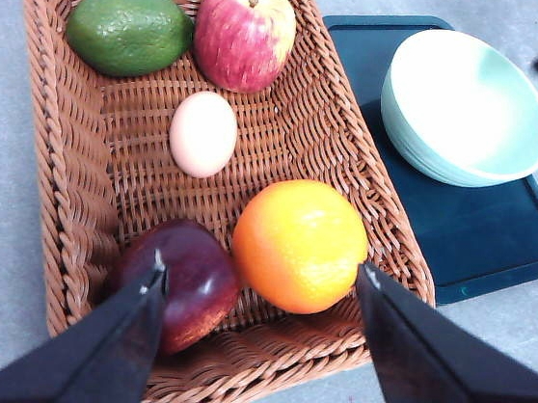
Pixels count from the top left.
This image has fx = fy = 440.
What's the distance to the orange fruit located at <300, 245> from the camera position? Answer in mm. 232
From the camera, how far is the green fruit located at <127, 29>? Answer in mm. 279
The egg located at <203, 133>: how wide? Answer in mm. 43
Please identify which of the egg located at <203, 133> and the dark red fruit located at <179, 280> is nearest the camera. dark red fruit
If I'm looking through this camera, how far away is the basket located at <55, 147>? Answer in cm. 22.6
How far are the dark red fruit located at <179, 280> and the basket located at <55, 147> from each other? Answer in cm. 9.5
